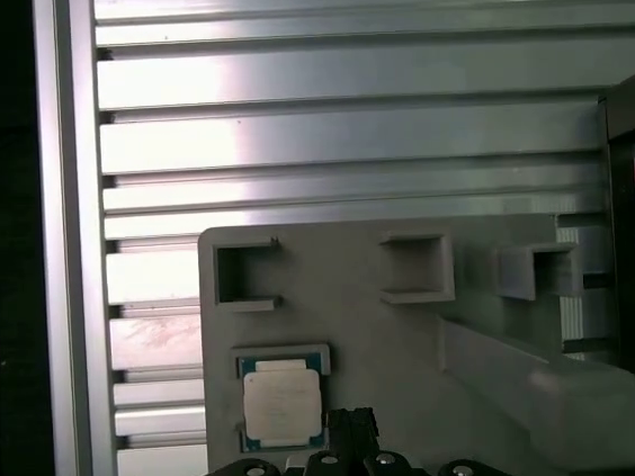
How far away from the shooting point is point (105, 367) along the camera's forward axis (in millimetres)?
269

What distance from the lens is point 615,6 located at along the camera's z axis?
0.283 meters

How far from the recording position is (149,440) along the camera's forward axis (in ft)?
0.877

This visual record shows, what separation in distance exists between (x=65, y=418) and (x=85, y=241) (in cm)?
10.8

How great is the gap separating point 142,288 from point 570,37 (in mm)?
310

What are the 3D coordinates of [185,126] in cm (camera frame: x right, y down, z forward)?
(-8.1, -6.8, 27.7)

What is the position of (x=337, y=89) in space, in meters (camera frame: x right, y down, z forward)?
(0.012, -0.092, 0.279)

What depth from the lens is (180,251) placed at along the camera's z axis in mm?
273

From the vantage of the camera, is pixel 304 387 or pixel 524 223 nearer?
pixel 304 387

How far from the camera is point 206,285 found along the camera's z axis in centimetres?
26.7

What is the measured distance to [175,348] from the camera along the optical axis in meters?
0.270

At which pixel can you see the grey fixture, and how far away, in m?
(334, 314), 0.266 m

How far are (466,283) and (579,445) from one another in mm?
146

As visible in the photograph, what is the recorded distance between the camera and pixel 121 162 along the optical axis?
0.276 metres

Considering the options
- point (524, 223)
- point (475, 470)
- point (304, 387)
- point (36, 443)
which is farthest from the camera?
point (36, 443)

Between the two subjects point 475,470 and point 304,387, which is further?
point 304,387

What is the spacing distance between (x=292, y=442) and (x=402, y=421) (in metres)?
0.067

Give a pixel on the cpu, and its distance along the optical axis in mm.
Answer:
[283,406], 247 mm

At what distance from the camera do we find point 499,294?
0.264 metres
